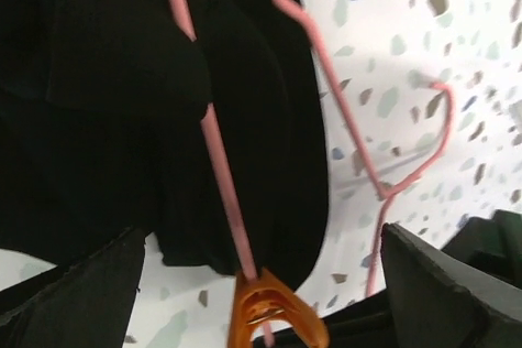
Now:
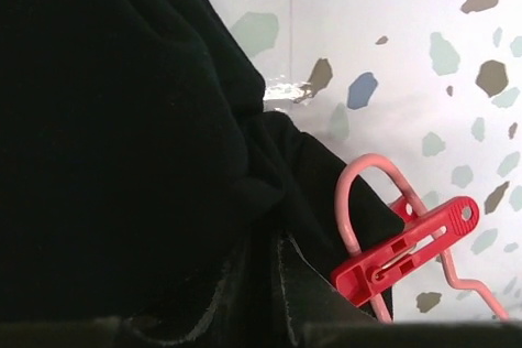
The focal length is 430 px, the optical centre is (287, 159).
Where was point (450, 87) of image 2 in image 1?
[412, 0]
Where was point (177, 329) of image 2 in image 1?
on the gripper
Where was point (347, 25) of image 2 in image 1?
out of view
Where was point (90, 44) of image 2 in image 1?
out of view
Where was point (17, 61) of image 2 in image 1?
out of view
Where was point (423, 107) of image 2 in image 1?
[395, 11]
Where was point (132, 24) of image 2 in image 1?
out of view
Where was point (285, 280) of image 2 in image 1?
on the gripper
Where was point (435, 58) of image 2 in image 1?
out of view
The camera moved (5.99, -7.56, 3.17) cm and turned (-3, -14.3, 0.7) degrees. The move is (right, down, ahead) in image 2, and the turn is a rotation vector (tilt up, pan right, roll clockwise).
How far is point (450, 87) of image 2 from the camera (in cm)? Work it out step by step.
Match in image 1: (412, 0)
Lens distortion: small
Without the rotation = (412, 0) rotated by (3, 14.3, -0.7) degrees = (543, -49)
Shift in y = -49 − 87 = -136 px
Pixels from centre = -49 − 159 = -208 px
Depth = (focal length × move down − pixels from centre × move ahead) / shift = (430 × (-7.56) − (-208) × 3.17) / (-136) = (-3250.8 − (-659.36)) / (-136) = -2591.44 / (-136) = 19.1 cm
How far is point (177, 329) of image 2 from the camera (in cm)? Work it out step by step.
Match in image 1: it moves with the camera, so can't triangulate
Estimated depth ≈ 6.7 cm
